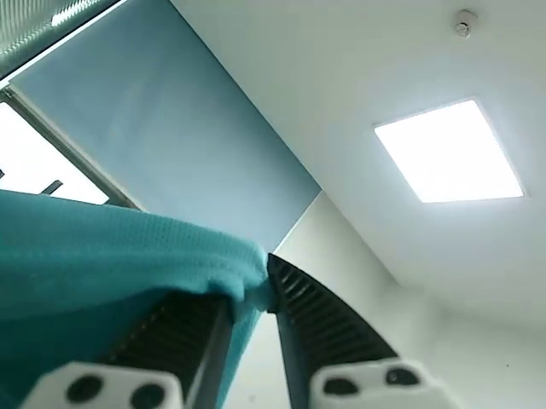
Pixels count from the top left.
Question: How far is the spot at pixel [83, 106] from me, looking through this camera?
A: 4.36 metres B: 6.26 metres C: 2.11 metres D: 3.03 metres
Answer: C

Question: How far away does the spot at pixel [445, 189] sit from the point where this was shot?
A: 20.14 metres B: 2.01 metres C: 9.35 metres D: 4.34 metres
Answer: B

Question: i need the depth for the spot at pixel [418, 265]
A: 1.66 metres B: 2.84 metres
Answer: B

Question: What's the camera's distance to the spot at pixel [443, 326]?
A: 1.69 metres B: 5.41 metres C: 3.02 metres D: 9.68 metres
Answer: C

